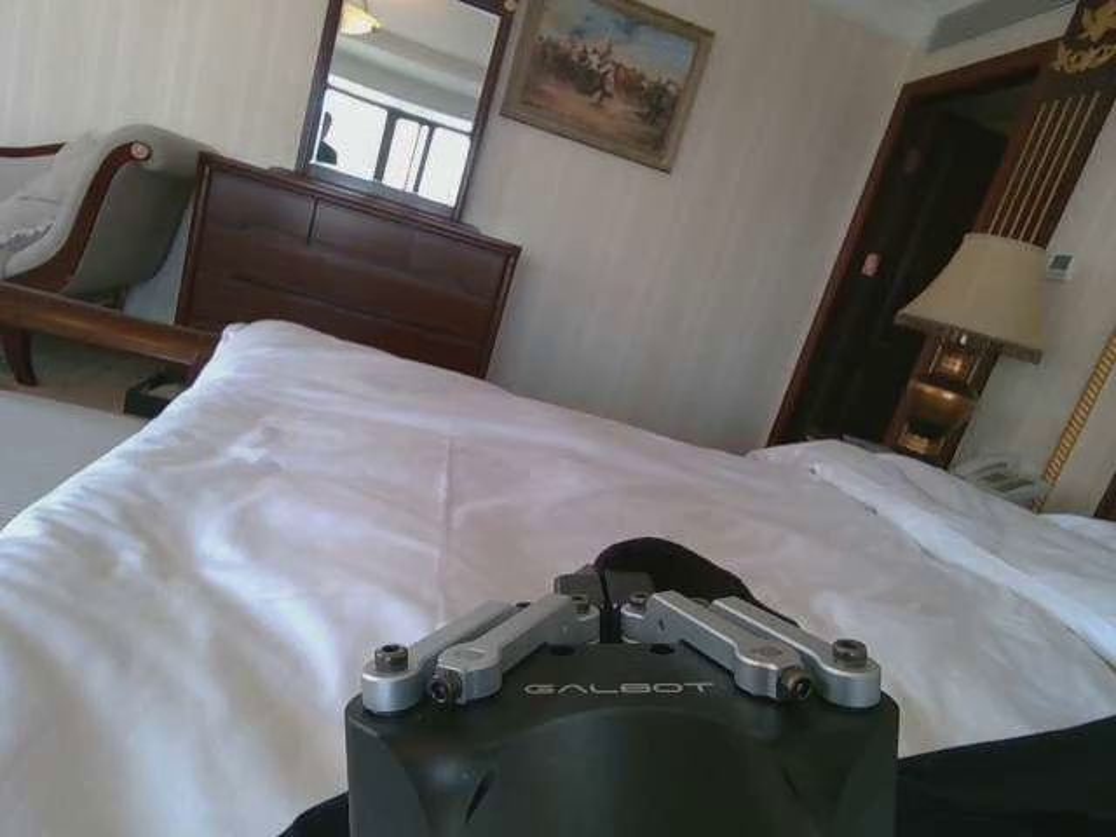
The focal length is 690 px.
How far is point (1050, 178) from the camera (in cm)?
223.8
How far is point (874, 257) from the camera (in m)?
3.205
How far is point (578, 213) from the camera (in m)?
3.083
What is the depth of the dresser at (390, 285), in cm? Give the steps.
Physical span: about 112.7 cm
Edge pixels: (191, 238), (502, 312)
Apparent span = sqrt((502 - 191)^2 + (312 - 238)^2) = 320 px
Distance = focal length * physical span / apparent span = 690 * 112.7 / 320 = 243.0 cm
